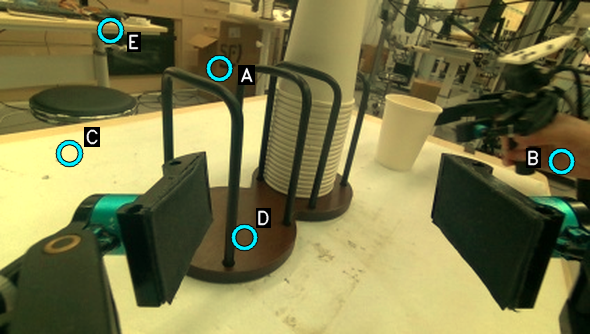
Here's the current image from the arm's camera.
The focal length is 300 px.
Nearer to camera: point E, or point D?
point D

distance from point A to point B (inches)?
93.1

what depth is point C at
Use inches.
12.4

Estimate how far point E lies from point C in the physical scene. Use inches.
49.2

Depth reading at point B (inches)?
14.8

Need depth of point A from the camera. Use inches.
94.7

